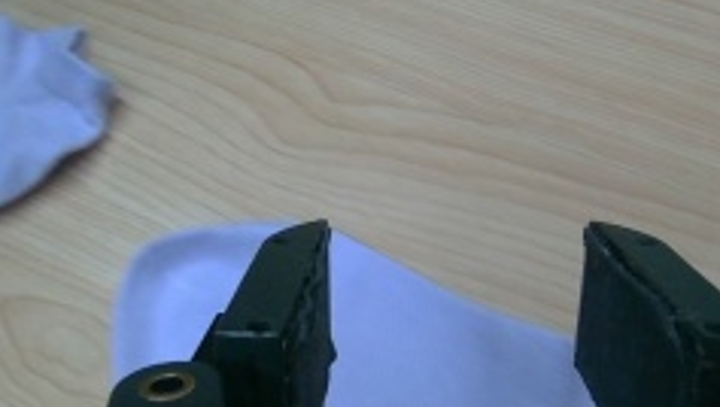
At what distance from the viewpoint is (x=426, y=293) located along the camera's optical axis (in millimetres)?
186

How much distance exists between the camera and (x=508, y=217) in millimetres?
198

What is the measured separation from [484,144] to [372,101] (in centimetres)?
4.5

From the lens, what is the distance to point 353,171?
220 mm

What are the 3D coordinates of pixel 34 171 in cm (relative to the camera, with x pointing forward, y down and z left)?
(23.5, -1.1, 11.2)

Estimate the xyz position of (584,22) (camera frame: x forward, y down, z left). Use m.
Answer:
(0.247, -0.068, -0.085)

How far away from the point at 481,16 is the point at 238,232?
0.423 ft

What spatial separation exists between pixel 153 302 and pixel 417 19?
0.484 ft

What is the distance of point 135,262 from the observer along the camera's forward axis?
209 millimetres

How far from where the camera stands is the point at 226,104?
9.84 inches

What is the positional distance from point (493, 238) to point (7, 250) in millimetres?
158

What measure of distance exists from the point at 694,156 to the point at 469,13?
10.4 centimetres

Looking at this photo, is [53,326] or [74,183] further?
[74,183]

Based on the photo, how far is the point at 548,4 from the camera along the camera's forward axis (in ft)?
0.84

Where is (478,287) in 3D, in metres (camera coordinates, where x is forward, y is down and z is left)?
(0.186, 0.024, -0.034)

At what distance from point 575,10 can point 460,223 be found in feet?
0.36

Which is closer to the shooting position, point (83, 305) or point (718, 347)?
point (718, 347)

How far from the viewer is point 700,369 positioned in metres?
0.07

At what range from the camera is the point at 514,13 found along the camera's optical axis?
256 millimetres

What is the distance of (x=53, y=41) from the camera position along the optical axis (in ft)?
0.91

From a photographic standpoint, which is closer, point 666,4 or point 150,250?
point 150,250

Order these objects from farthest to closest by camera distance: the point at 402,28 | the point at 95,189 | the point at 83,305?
the point at 402,28 > the point at 95,189 > the point at 83,305

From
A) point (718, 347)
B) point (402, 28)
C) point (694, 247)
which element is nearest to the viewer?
point (718, 347)
